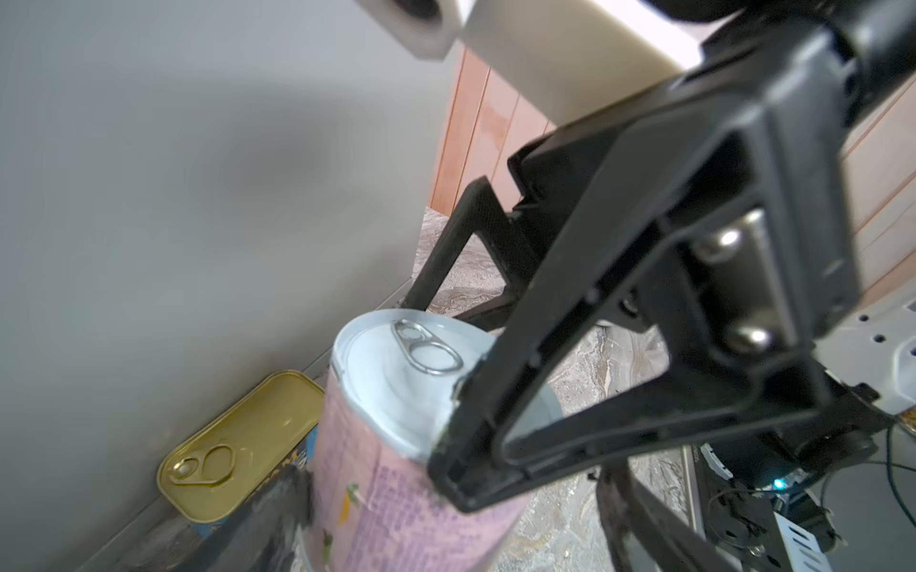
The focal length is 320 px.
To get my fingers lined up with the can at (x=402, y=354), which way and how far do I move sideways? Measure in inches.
Left by 0.5 inches.
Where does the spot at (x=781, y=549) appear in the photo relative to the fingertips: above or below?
Below.
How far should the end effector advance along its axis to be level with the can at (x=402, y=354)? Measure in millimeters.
24 millimeters.
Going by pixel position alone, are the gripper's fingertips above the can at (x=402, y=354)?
No.
